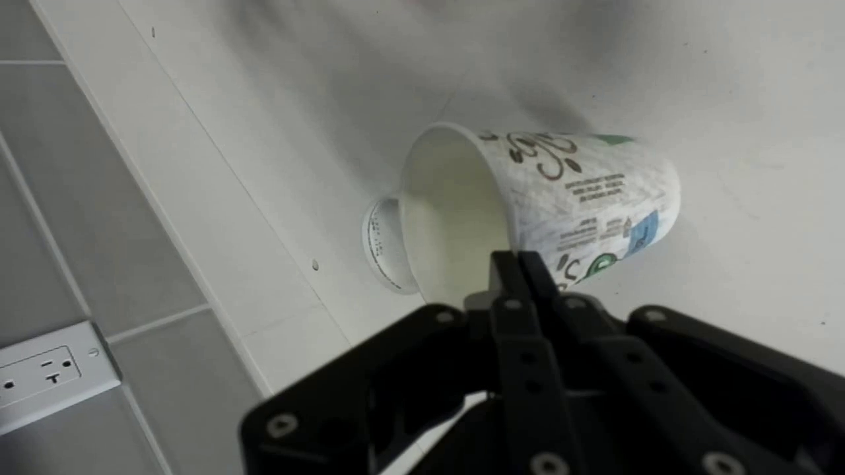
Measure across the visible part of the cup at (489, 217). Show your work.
Real size ~ 16.3 cm
Edges: (370, 209), (668, 230)
Apparent size = sqrt((668 - 370)**2 + (230 - 209)**2) = 299 px
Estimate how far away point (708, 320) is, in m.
0.284
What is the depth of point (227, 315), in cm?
49.8
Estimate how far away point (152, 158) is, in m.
0.575
